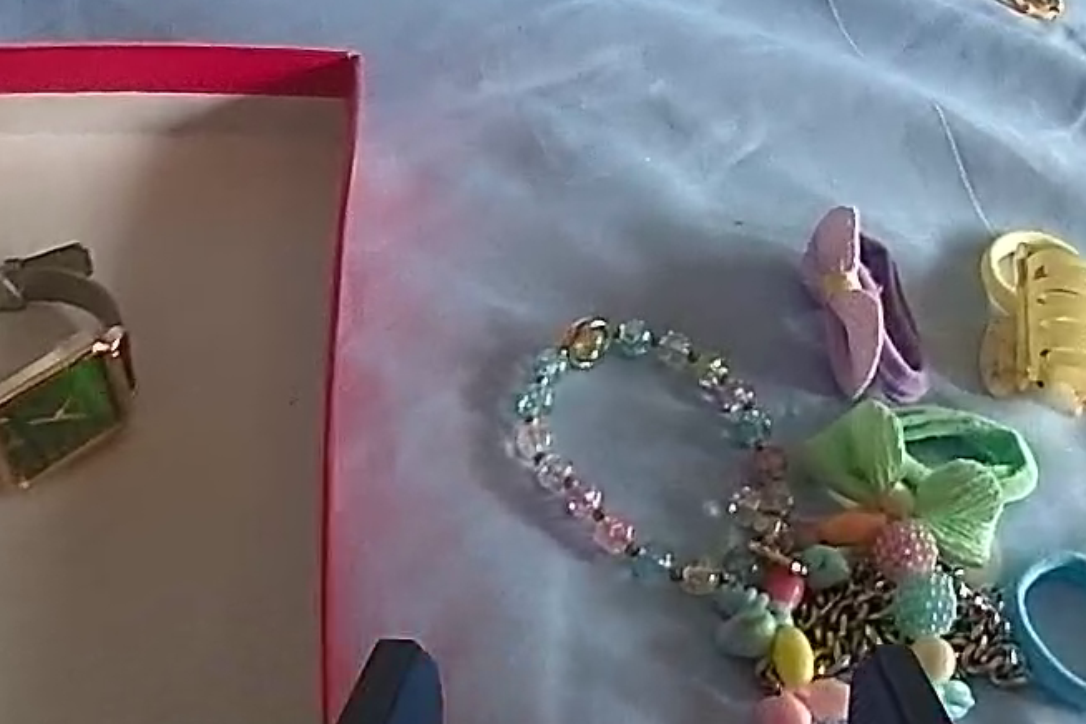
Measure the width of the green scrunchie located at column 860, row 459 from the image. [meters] The physical width of the green scrunchie located at column 860, row 459 comes out to 0.039 meters.
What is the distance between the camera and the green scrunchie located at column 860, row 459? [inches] The camera is separated from the green scrunchie located at column 860, row 459 by 8.3 inches.
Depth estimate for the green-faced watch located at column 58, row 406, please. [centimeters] The distance between the lens and the green-faced watch located at column 58, row 406 is 17.7 centimeters.
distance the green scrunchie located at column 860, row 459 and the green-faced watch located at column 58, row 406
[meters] The vector from the green scrunchie located at column 860, row 459 to the green-faced watch located at column 58, row 406 has a length of 0.163 meters.
